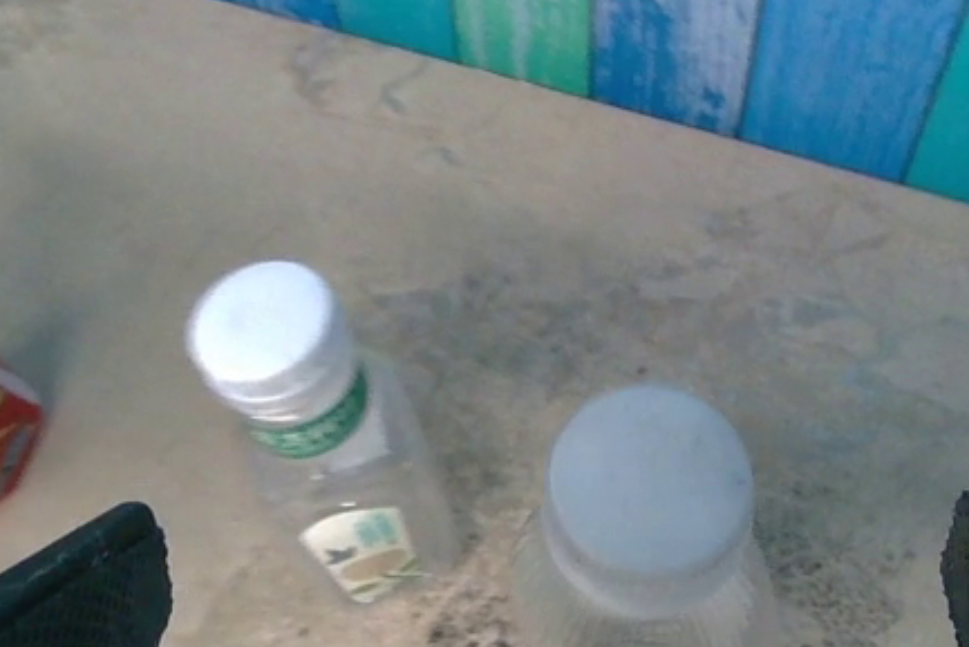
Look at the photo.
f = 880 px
> For this image, determine the depth of the white cap near (267, 332).
23.5 cm.
> For this image, determine the depth of the greenish label.
25.6 cm.
> Do we move right or left to line up with the greenish label?
Left.
> Need the left-right offset of the white cap near (267, 332) wrt the fingertips.
7.8 cm to the left.
